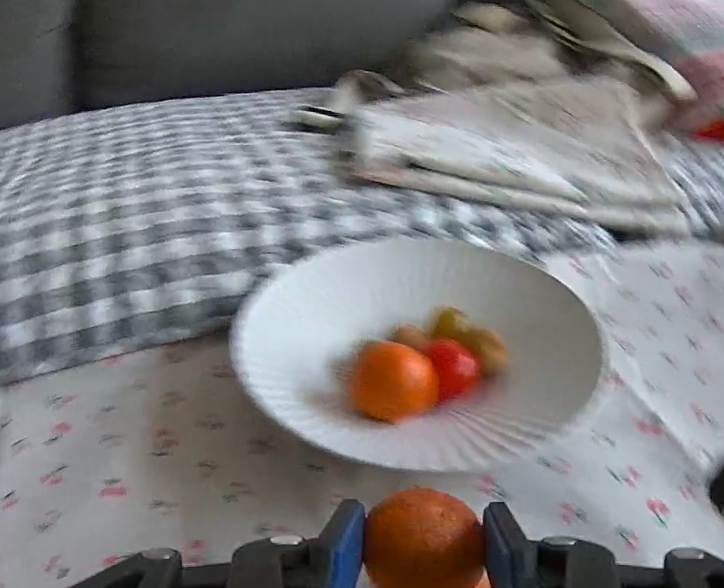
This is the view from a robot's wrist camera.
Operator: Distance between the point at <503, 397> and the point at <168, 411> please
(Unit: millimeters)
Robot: About 198mm, straight-line.
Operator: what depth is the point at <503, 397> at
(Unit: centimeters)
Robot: About 32.6cm.
